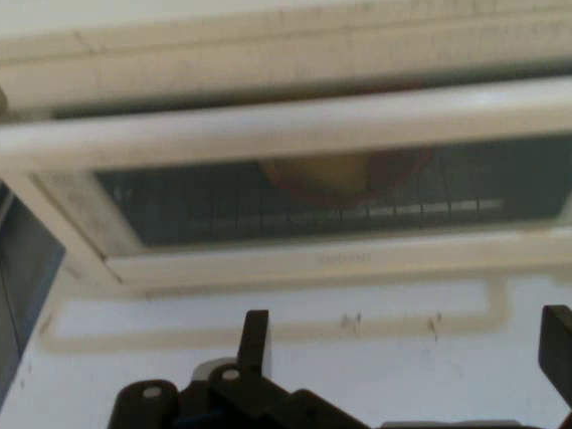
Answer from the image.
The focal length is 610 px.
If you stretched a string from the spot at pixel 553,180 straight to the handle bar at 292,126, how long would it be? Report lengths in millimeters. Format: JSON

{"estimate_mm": 216}

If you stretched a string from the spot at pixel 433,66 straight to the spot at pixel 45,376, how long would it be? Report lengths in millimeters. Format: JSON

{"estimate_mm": 423}

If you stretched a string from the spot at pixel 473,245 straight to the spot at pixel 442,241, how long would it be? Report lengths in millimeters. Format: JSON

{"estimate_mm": 24}

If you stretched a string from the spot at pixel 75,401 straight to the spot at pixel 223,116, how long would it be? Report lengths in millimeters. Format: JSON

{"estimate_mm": 352}

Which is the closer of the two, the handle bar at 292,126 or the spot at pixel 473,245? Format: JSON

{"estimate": "handle bar at 292,126"}

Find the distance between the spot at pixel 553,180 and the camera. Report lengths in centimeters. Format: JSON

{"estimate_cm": 40.4}

